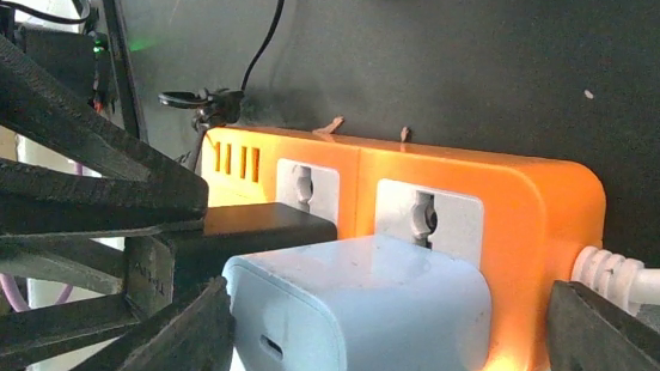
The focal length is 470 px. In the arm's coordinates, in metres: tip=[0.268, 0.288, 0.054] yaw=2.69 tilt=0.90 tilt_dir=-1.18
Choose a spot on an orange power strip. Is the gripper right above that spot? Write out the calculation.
Orange power strip: pixel (543, 205)
Where the gripper would land: (391, 306)
Offset right in the picture ≈ 0.027 m
Offset up in the picture ≈ 0.021 m
Picture right, in the arm's axes = (cos(yaw), sin(yaw)) = (cos(2.69), sin(2.69)) = (-0.900, 0.436)
Picture up, in the arm's axes = (-sin(yaw), cos(yaw)) = (-0.436, -0.900)
Move = offset right * picture right + offset up * picture up = 0.027 * (-0.900, 0.436) + 0.021 * (-0.436, -0.900) = (-0.033, -0.007) m
Target = tip + move = (0.268, 0.288) + (-0.033, -0.007) = (0.235, 0.281) m
Length of the move = sqrt((-0.033)^2 + (-0.007)^2) = 0.034 m
Lined up (within 0.02 m)? 0.034 >= 0.02, so no
